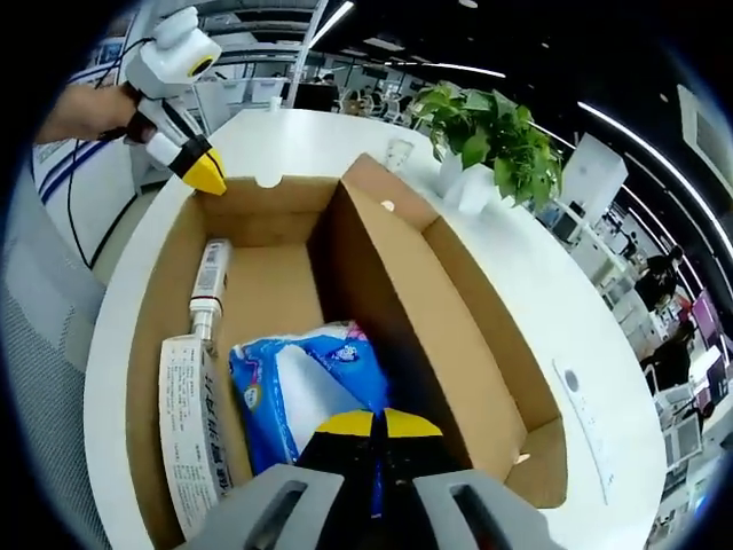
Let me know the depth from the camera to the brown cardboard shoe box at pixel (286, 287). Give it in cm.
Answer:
The camera is 22.9 cm from the brown cardboard shoe box at pixel (286, 287).
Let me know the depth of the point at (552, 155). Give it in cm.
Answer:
The camera is 35.3 cm from the point at (552, 155).
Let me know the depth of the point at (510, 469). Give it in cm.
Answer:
The camera is 11.0 cm from the point at (510, 469).
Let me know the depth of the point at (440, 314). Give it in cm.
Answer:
The camera is 17.9 cm from the point at (440, 314).
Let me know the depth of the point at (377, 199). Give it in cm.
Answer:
The camera is 27.0 cm from the point at (377, 199).
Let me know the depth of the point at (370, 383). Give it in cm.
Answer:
The camera is 12.3 cm from the point at (370, 383).
